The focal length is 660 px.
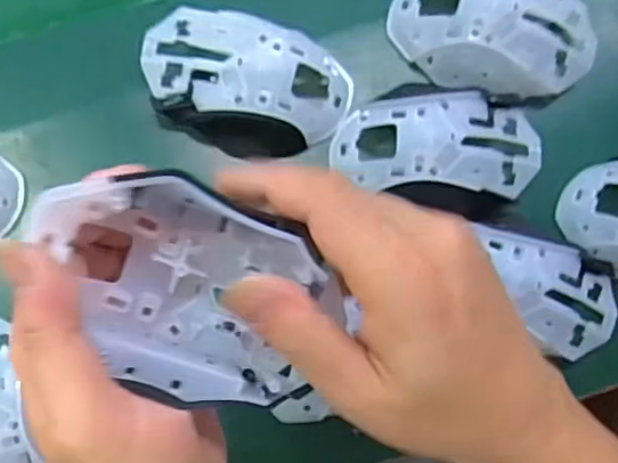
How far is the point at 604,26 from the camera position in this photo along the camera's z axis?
437 millimetres

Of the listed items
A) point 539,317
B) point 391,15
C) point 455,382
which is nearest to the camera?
point 455,382

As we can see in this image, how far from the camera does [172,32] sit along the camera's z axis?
15.54 inches

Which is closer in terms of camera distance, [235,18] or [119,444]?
[119,444]

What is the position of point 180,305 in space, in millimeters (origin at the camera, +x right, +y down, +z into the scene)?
(-51, 31, 259)

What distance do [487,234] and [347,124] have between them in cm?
10.4

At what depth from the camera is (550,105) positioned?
1.396ft

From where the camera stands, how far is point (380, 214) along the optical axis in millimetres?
231

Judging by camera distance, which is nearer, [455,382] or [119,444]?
[119,444]

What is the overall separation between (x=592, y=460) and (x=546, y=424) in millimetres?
27

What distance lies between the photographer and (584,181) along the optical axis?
0.409 metres

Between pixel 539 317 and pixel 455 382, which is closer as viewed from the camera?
pixel 455 382

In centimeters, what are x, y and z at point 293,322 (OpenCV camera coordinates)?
(-0.5, 3.3, 22.7)

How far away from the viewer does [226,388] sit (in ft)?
0.783

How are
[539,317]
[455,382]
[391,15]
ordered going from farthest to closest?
[391,15] → [539,317] → [455,382]

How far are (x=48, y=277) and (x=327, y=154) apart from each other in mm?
228

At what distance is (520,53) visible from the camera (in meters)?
0.398

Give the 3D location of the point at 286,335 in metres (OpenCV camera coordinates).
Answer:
(-0.008, 0.038, 0.228)

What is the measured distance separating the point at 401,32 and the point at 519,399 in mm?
247

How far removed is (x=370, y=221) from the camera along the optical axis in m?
0.228

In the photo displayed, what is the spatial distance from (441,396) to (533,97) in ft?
0.811

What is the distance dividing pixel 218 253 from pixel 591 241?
245mm

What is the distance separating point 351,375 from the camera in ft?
0.765
